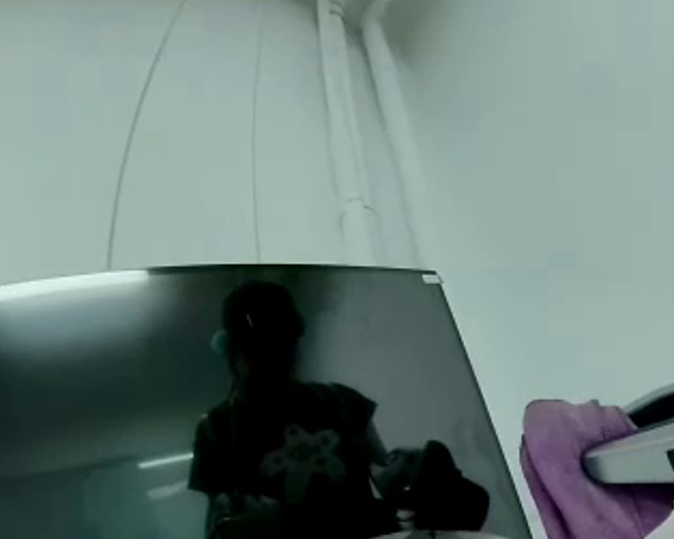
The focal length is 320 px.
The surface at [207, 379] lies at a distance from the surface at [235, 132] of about 83.1 cm.
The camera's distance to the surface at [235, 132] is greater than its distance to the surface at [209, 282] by 62.9 cm.
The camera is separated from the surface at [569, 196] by 75.2 cm.
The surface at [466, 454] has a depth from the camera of 25.2 cm.
